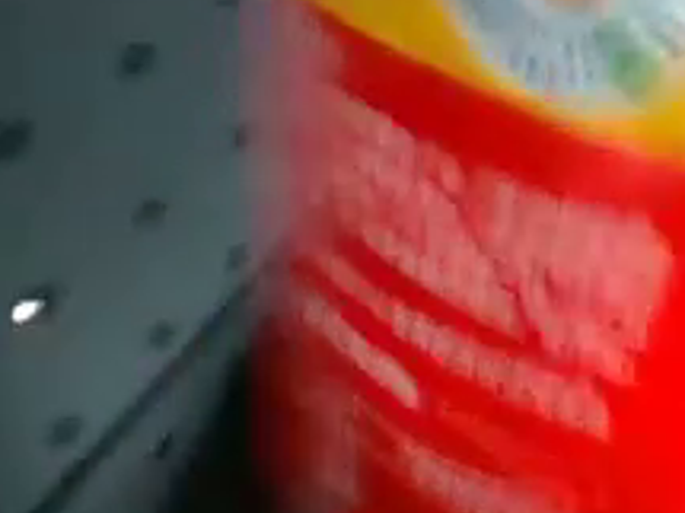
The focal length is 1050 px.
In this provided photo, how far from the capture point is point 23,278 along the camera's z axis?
0.445ft

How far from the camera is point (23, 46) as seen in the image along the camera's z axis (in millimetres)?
122

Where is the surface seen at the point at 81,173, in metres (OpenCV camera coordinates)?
(-0.033, -0.010, 0.140)

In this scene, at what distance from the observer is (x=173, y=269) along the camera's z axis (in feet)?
0.555

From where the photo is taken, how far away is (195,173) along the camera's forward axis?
0.166 m

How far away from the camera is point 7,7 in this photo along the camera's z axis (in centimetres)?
11.8

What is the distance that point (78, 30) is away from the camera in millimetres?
130

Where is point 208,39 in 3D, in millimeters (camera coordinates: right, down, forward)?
(-19, -31, 156)

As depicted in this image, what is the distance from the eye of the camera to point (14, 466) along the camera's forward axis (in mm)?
147

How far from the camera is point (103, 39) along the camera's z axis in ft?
0.441

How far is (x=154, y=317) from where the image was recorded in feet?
0.553
